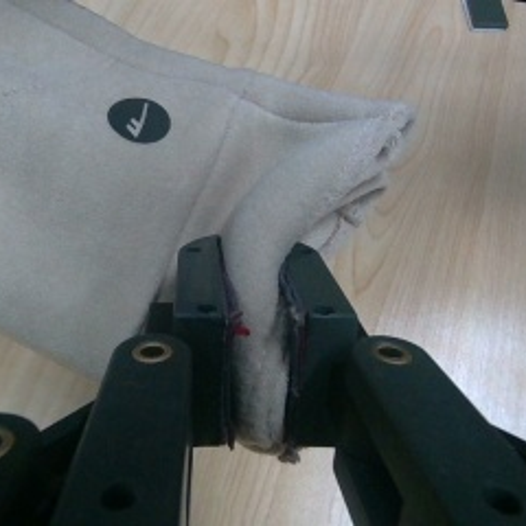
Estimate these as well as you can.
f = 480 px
Would the round dark logo have to shift to the right or to the left to be centred horizontally in the shot?

right

From what you can see, is the round dark logo narrow enough to fit between fingers opened to 3.5 cm? (Y/N)

Y

